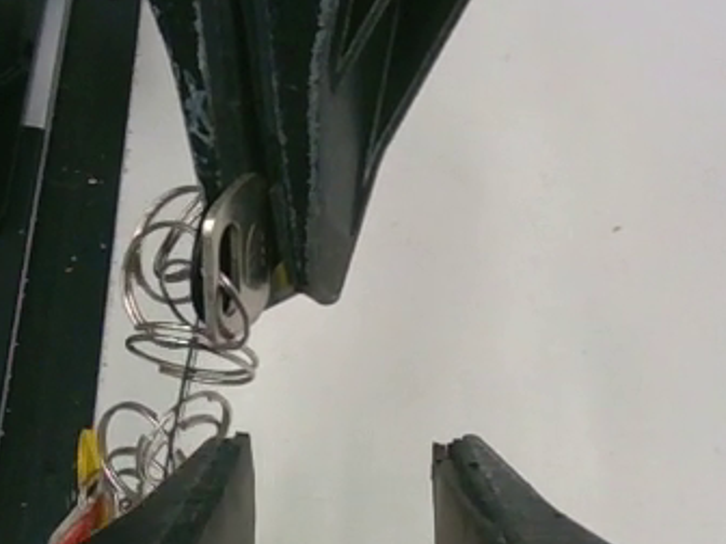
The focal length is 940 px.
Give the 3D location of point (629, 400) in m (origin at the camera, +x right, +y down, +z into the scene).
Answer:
(0.136, 0.066, 0.474)

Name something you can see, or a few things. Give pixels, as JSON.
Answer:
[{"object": "keyring", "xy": [197, 283]}]

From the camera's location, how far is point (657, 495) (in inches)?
17.60

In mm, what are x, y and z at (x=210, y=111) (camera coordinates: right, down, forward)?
(-24, -25, 148)

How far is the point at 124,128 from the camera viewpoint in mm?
477

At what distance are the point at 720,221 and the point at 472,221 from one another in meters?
0.17

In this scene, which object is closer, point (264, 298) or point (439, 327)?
point (264, 298)

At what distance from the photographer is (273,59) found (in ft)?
0.47

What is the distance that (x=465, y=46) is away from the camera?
1.911ft

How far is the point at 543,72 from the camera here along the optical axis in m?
0.59

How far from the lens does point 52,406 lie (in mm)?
388

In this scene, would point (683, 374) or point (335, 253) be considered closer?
point (335, 253)

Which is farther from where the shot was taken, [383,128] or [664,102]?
[664,102]

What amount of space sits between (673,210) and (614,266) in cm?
6.7

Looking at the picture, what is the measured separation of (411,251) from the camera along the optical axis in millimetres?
484

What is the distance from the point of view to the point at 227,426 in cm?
40.1

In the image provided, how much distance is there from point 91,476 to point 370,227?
0.637 ft

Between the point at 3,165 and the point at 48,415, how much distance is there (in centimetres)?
12.5
